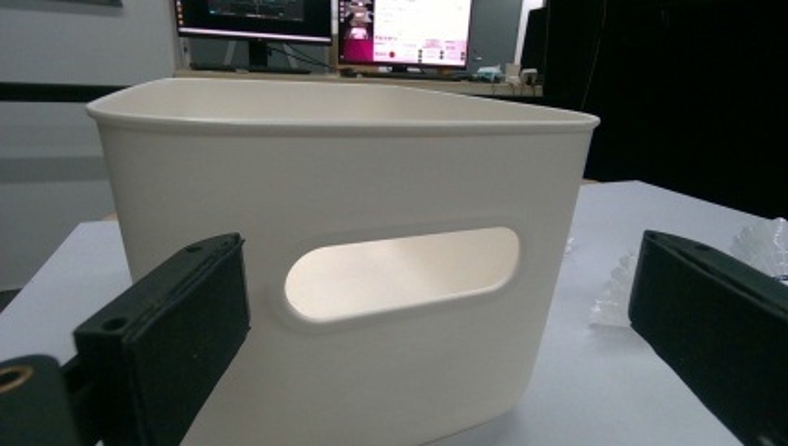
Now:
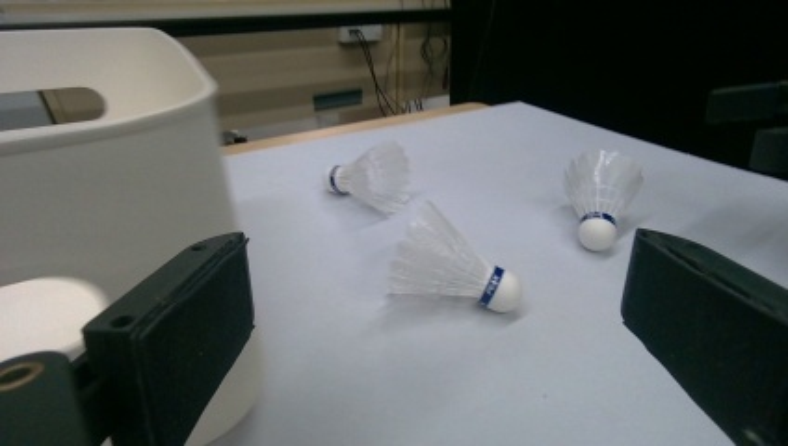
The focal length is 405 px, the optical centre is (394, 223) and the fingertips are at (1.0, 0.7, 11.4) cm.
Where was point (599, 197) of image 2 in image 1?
[784, 262]
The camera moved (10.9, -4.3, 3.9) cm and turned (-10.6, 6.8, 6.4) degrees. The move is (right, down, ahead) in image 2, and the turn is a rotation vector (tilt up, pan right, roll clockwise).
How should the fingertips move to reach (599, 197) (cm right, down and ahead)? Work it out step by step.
Match in image 1: (784, 262)
Lens distortion: small
Corrected for the turn = (784, 262) rotated by (10.6, -6.8, -6.4) degrees = (701, 149)
Parallax in x = 701 - 599 = 102 px
Pixels from centre = 701 - 394 = 307 px
Depth = (focal length * move right - pixels from centre * move ahead) / parallax = (405 * 10.9 - 307 * 3.9) / 102 = (4414.5 - 1197.3) / 102 = 3217.2 / 102 = 31.5 cm
Right of the camera = (x - centre x) * depth / focal length = (599 - 394) * 31.5 / 405 = 15.9 cm
Down from the camera = (y - centre y) * depth / focal length = (197 - 223) * 31.5 / 405 = -2.0 cm
From the fingertips = (right, down, depth) - fingertips = (15.9, -2.0, 31.5) - (1.0, 0.7, 11.4) = (14.9, -2.7, 20.1) cm
Between the fingers? no
